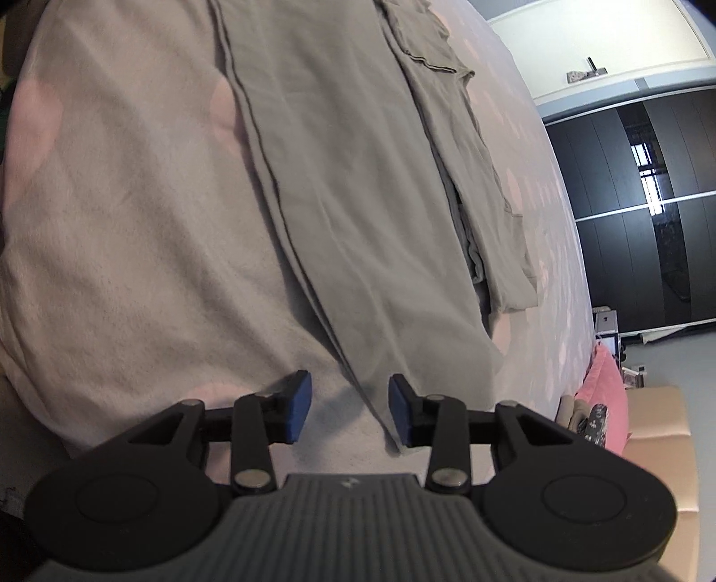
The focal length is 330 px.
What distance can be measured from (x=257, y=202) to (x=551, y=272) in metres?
0.705

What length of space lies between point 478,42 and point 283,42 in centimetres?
87.1

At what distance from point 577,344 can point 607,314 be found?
1.243 m

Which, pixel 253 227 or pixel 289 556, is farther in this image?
pixel 253 227

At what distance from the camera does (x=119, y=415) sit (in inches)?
3.87

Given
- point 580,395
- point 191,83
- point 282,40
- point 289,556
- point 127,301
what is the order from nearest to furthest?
point 289,556 → point 127,301 → point 191,83 → point 282,40 → point 580,395

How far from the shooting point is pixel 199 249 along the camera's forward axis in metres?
0.132

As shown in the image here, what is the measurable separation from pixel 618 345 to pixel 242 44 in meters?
2.031

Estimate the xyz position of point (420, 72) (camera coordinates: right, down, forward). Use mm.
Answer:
(71, -237, 280)

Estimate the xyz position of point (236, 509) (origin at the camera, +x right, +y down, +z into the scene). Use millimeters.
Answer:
(-19, 35, 47)

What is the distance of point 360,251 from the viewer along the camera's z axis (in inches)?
7.38

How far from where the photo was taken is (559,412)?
1.770 ft

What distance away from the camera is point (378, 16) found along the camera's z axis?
25.2 cm

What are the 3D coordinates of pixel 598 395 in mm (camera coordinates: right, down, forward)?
(753, 282, 790)

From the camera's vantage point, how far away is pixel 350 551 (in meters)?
0.040

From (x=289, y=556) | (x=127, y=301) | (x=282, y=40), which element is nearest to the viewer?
(x=289, y=556)

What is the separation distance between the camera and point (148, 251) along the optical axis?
0.381 ft

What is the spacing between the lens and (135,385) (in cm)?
10.5

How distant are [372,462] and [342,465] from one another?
1.00 inches

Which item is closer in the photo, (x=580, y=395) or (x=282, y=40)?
(x=282, y=40)

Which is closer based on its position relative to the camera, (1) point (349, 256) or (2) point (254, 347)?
(2) point (254, 347)

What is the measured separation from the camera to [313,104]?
182mm

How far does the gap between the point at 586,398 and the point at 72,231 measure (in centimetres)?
108.1
